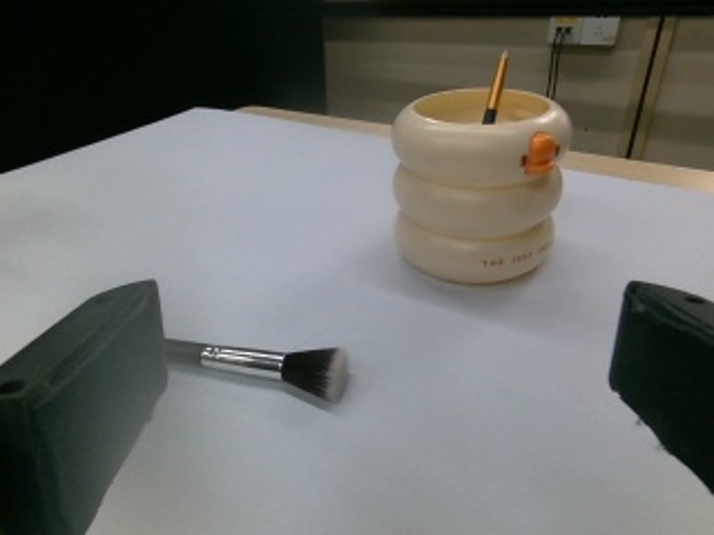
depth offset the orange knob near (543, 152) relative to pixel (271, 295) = -0.06 m
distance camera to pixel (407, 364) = 0.25 m
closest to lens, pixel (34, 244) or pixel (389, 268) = pixel (389, 268)
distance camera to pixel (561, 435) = 0.21 m
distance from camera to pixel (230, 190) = 0.45 m
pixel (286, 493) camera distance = 0.19 m
